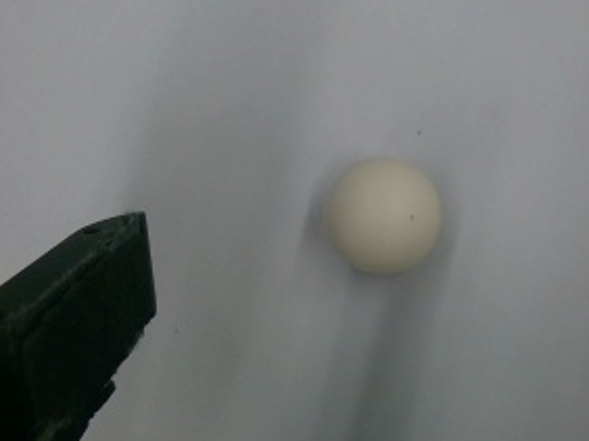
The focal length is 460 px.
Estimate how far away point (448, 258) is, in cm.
17.5
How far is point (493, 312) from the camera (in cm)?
17.0
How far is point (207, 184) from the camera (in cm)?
19.5
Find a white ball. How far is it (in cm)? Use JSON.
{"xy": [383, 203], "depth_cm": 14.3}
